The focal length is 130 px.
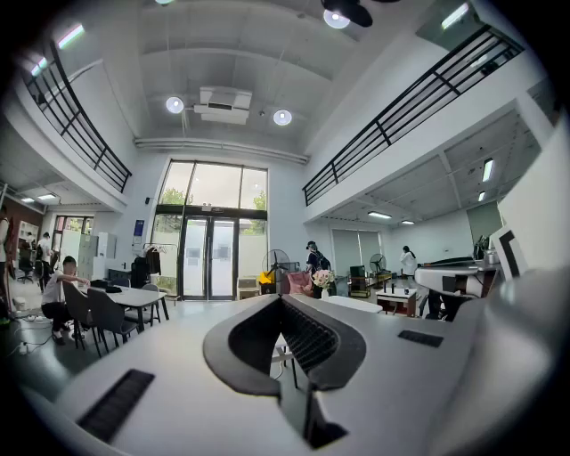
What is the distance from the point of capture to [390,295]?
5.392ft

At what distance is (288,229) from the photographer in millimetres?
4261

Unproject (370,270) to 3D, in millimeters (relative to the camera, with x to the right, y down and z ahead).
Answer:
(3838, 1872, 5090)

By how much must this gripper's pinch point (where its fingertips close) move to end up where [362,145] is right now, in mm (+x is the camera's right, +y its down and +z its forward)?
(1803, -1906, 2383)

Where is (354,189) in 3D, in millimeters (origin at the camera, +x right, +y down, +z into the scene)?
(1470, -780, 2491)

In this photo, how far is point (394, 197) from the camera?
3038 mm

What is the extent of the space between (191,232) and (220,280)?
5.433 ft

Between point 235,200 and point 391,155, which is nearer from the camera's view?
point 391,155

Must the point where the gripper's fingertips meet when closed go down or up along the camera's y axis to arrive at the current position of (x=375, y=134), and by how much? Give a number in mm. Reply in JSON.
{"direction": "up", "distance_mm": 1992}

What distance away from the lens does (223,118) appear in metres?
3.119

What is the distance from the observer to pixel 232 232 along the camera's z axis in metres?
3.957

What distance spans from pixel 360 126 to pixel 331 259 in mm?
4082

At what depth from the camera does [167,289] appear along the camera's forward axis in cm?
291.1

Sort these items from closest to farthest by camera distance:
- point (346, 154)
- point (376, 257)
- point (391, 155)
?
1. point (391, 155)
2. point (346, 154)
3. point (376, 257)

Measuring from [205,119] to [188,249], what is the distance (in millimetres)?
3915

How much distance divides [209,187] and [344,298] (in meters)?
4.587

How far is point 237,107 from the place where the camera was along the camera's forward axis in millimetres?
2968

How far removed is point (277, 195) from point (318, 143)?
2306 mm

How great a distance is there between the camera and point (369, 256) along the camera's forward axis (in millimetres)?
5364

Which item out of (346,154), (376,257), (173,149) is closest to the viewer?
(346,154)

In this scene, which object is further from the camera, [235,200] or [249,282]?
[235,200]

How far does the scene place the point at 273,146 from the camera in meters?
4.568

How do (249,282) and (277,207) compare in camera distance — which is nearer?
(249,282)

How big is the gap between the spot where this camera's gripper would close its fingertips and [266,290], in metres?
3.622

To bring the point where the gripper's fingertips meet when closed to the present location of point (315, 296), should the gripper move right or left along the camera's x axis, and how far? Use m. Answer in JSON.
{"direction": "right", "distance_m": 0.696}

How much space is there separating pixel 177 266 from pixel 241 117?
4676 millimetres

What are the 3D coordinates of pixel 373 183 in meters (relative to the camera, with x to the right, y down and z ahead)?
(1.622, -0.795, 2.067)
